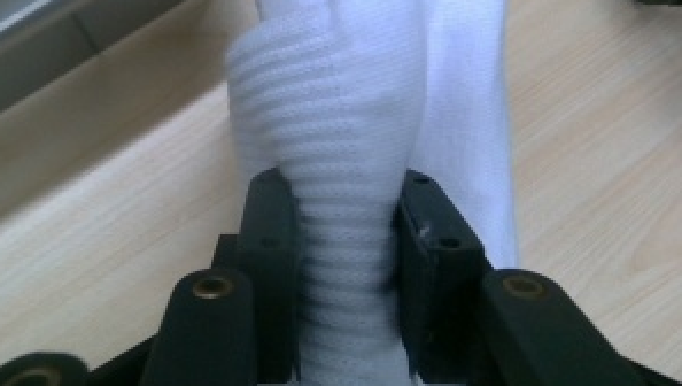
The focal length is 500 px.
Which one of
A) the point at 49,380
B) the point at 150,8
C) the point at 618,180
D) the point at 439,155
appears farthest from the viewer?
the point at 618,180

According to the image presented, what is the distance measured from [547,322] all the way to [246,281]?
0.04 meters

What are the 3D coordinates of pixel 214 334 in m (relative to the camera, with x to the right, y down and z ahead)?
(-0.016, 0.017, 0.060)

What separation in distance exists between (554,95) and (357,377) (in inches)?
6.45

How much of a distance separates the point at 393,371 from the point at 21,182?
0.13 meters

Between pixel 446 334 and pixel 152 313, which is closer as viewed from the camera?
pixel 446 334

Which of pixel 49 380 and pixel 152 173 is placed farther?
pixel 152 173

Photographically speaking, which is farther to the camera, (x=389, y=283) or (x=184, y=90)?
(x=184, y=90)

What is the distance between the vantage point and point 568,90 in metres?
0.21

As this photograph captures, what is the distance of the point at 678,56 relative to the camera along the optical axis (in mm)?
233

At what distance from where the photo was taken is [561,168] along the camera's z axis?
214 mm

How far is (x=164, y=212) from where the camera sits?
6.52 inches

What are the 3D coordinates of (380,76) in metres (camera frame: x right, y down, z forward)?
(0.007, -0.021, 0.090)

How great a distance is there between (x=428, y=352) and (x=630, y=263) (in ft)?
0.58

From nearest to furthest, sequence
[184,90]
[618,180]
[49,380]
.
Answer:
[49,380] < [184,90] < [618,180]

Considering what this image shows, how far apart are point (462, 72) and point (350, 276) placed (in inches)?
2.06

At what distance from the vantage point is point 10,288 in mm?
151

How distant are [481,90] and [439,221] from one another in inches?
1.65

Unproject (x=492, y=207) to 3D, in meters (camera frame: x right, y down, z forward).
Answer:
(0.034, 0.003, 0.119)

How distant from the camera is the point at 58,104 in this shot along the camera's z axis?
15.4 centimetres

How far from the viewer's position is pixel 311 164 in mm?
93

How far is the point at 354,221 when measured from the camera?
0.09 meters

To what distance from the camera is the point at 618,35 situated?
223 mm
